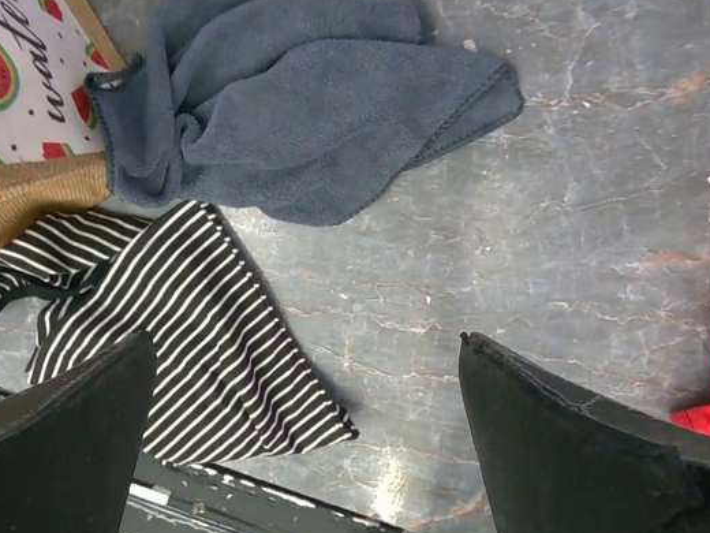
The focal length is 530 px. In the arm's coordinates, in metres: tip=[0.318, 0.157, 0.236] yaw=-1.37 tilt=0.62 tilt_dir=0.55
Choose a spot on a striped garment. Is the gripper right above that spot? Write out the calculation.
Striped garment: at (239, 392)
Going straight down, the gripper lands at: (386, 217)
Gap right in the image ≈ -0.097 m
Gap up in the image ≈ -0.127 m
Image right, in the arm's axes = (cos(yaw), sin(yaw)) = (cos(-1.37), sin(-1.37)) = (0.199, -0.980)
Image up, in the arm's axes = (-sin(yaw), cos(yaw)) = (0.980, 0.199)
Move = gap right × image right + gap up × image up = -0.097 × (0.199, -0.980) + (-0.127) × (0.980, 0.199) = (-0.144, 0.070) m
Target = tip + move = (0.318, 0.157) + (-0.144, 0.070) = (0.174, 0.227) m
Length of the move = √((-0.144)² + 0.070²) = 0.160 m
Lined up (within 0.02 m)? 0.160 ≥ 0.02, so no
